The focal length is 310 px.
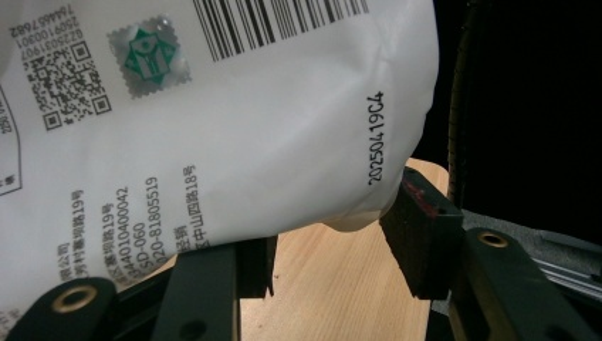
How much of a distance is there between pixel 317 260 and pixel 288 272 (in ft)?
0.08

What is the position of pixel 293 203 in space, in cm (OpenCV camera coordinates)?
(-0.2, 0.7, 6.8)

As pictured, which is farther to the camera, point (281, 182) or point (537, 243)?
point (537, 243)

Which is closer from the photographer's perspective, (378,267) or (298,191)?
(298,191)

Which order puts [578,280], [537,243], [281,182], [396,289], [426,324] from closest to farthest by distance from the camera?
[281,182], [426,324], [396,289], [578,280], [537,243]

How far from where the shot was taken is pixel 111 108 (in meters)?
0.07

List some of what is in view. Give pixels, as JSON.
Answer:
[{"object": "pouch", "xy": [234, 121]}]

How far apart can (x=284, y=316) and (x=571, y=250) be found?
52.68 inches

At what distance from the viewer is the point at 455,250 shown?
73 millimetres

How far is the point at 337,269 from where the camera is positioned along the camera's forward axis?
233 mm

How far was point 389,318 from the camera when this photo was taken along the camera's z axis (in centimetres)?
20.0

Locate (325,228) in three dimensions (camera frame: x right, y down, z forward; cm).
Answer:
(2.2, 5.0, 27.1)

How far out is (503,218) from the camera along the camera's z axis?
1.10 metres

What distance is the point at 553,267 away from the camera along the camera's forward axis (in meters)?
1.03

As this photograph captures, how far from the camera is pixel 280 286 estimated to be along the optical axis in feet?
0.72

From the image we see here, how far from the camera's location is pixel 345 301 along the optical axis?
0.21m

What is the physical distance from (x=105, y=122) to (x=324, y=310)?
179 mm

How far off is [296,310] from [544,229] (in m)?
1.22
